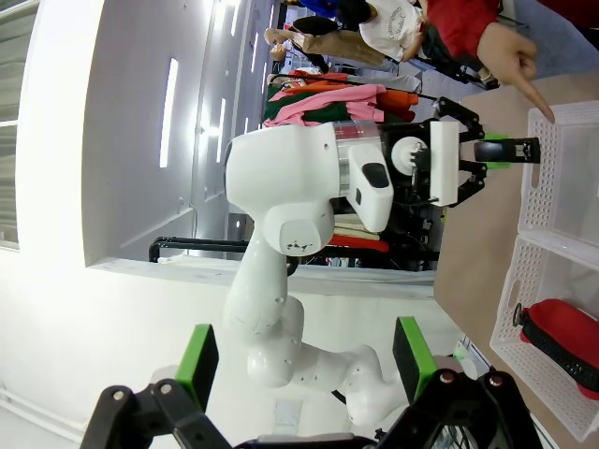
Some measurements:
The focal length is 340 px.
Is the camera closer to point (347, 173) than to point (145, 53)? Yep
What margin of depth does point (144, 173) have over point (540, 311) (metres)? 1.96 m
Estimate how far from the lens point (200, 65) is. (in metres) 3.15 m
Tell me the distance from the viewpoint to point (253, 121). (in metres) 5.37 m
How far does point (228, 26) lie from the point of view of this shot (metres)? 3.77 m
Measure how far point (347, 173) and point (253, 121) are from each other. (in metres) 5.38 m
